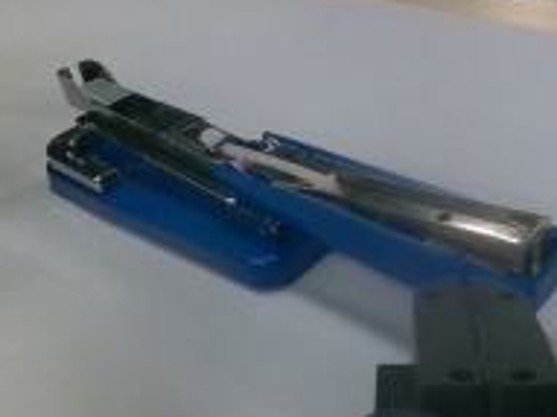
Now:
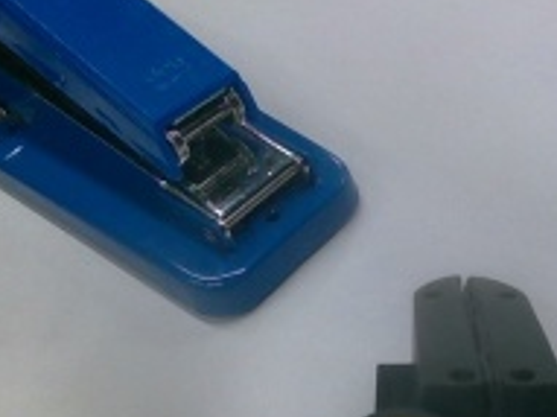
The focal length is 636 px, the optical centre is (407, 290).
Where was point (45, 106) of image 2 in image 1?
[147, 164]
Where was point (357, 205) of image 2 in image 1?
hidden
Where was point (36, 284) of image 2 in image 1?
[137, 277]
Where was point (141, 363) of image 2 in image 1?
[212, 317]
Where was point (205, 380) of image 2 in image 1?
[257, 325]
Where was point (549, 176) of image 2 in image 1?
[496, 200]
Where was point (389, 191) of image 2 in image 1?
hidden
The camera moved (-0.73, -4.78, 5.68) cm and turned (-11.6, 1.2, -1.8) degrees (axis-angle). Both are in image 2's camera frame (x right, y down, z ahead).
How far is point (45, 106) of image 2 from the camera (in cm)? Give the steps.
In image 1: (147, 164)
Lens distortion: small
Without the rotation = (147, 164) rotated by (11.6, -1.2, 1.8) degrees = (120, 11)
Shift in y = 11 - 106 = -95 px
Pixels from centre = 11 - 290 = -279 px
Depth = (focal length * move down - pixels from centre * move ahead) / shift = (636 * (-4.78) - (-279) * 5.68) / (-95) = (-3040.08 - (-1584.72)) / (-95) = -1455.36 / (-95) = 15.3 cm
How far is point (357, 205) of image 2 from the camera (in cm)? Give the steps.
In image 1: hidden, so can't triangulate
Depth by eye: about 15.7 cm
